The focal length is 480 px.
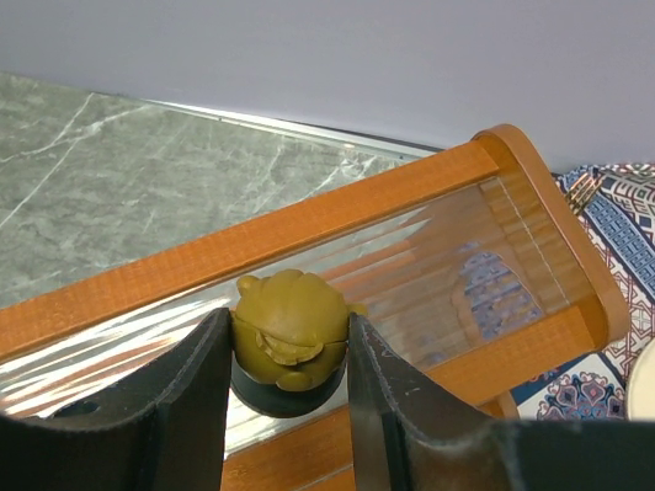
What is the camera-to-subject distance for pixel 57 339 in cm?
17.9

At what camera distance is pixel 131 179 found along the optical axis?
519 mm

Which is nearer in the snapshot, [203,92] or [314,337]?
[314,337]

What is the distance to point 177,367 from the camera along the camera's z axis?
0.312 feet

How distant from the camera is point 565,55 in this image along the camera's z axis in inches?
16.62

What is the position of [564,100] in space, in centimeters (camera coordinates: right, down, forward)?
(22.9, -14.0, 47.5)

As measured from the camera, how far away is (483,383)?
18.9 centimetres

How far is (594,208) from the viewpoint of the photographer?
560 millimetres

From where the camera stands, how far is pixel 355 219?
20.7 centimetres

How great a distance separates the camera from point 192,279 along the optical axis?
0.191m

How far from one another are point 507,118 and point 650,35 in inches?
5.73

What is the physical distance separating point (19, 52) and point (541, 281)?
0.568m

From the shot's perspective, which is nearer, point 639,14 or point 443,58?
point 639,14

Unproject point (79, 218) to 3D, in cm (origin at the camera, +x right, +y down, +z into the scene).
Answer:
(-26.1, -2.8, 49.8)

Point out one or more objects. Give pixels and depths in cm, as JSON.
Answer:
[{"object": "mustard figurine", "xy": [291, 320], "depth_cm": 14.3}]

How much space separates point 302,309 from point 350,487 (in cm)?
19.8

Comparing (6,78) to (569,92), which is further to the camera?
(6,78)

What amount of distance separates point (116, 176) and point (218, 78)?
0.503ft
